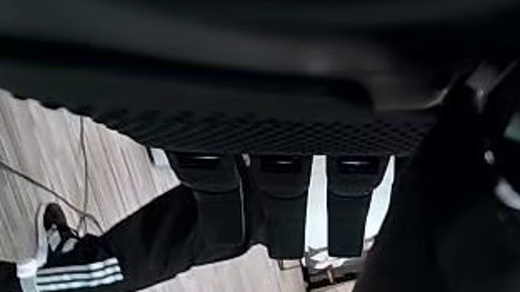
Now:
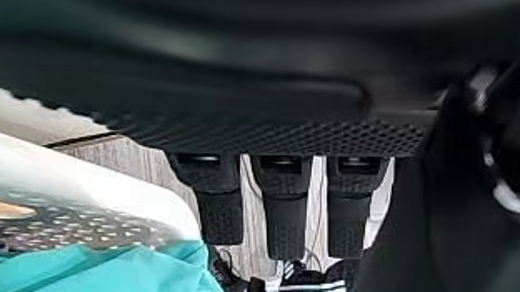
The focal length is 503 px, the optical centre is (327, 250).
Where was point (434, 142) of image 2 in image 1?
on the gripper
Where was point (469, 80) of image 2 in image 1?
on the gripper
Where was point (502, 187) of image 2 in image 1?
on the gripper
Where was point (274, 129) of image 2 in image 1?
on the gripper
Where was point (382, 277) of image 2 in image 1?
on the gripper
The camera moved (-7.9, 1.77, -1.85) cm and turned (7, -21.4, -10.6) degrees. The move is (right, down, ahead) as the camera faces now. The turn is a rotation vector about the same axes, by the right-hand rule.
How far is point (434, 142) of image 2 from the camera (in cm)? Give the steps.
Same point in image 1: it moves with the camera, so can't triangulate
Depth ≈ 6.0 cm
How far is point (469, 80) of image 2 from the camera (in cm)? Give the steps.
Same point in image 1: it moves with the camera, so can't triangulate
Depth ≈ 6.0 cm
